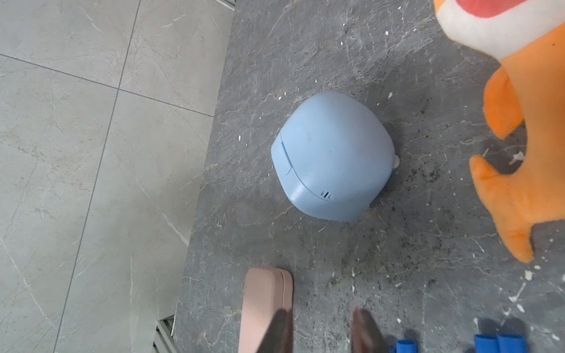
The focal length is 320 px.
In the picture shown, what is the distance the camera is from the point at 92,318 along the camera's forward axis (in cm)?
68.8

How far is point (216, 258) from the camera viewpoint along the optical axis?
0.588m

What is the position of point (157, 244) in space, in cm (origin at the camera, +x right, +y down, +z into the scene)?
(-25.9, 12.9, 73.7)

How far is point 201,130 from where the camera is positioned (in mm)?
769

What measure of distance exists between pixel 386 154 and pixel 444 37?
0.383 ft

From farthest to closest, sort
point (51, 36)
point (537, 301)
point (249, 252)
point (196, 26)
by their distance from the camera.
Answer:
point (196, 26) → point (51, 36) → point (249, 252) → point (537, 301)

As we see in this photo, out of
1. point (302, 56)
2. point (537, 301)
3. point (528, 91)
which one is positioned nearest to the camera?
point (528, 91)

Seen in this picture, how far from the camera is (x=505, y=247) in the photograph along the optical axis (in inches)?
8.14

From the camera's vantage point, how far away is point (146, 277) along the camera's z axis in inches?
28.78

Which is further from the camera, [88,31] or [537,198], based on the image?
[88,31]

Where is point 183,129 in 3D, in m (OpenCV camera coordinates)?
(-0.218, -0.102, 0.751)

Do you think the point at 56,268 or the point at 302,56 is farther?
the point at 56,268

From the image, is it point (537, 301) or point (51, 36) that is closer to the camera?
point (537, 301)

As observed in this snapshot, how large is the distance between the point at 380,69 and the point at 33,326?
0.708 meters

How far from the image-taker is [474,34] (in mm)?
179

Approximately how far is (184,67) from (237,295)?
0.488 metres

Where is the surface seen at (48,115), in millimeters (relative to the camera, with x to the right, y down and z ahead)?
(-416, -107, 629)

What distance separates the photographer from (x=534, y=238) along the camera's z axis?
193mm

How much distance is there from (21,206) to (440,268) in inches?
26.84

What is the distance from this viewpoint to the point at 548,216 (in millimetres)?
172

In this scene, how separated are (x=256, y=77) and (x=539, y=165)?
1.579ft

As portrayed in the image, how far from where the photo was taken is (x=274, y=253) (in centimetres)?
44.4

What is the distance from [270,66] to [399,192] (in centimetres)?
34.0
